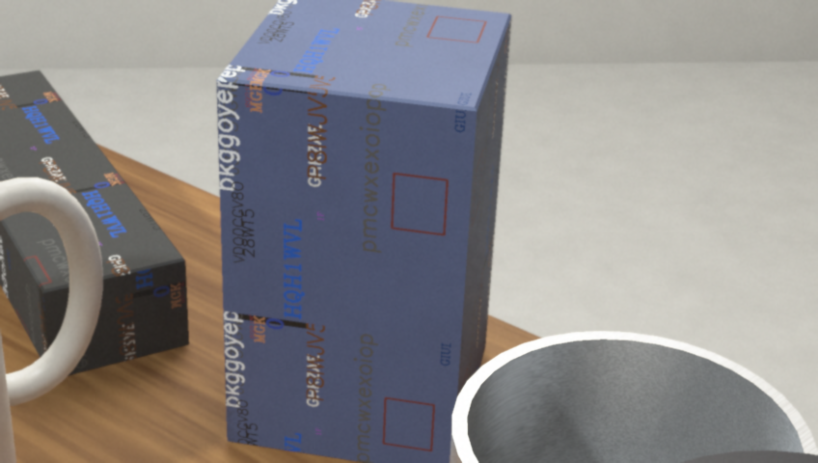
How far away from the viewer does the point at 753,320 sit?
2.079 metres

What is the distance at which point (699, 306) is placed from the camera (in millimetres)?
2107

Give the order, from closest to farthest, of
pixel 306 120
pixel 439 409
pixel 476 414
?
1. pixel 476 414
2. pixel 306 120
3. pixel 439 409

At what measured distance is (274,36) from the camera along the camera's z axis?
0.425m

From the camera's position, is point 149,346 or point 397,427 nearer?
point 397,427

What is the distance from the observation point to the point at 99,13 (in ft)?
8.895

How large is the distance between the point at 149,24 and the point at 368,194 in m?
2.407

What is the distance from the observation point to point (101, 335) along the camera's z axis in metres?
0.486

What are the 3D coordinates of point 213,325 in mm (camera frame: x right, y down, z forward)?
(-70, 34, 518)

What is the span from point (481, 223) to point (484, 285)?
4.3cm

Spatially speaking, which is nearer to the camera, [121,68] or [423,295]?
[423,295]

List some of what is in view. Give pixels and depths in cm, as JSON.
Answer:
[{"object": "box", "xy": [359, 224], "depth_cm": 41.1}]

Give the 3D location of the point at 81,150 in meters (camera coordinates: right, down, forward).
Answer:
(-0.126, -0.031, 0.555)

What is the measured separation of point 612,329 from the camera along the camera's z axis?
204.5cm

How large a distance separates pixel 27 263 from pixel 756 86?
248.7 centimetres

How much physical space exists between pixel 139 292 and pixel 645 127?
2218mm

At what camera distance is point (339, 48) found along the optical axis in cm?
41.9

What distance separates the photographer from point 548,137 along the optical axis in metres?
2.580
